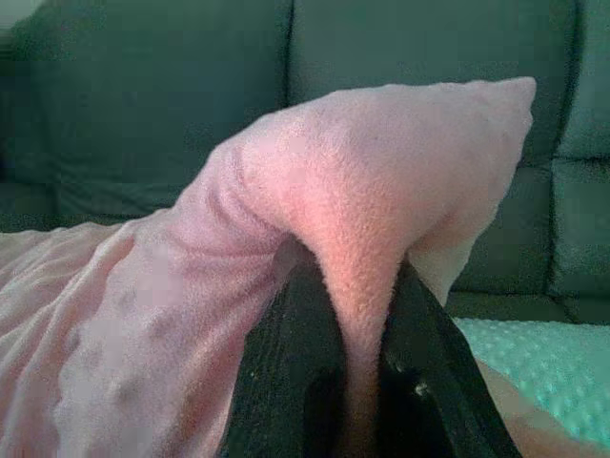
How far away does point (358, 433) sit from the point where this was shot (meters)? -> Roughly 0.064 m from the viewpoint.
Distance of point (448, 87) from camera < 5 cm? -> No
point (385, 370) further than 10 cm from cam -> No
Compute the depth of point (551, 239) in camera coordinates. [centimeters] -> Approximately 71.7 cm.
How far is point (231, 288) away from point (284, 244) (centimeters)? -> It comes to 1.9 cm.
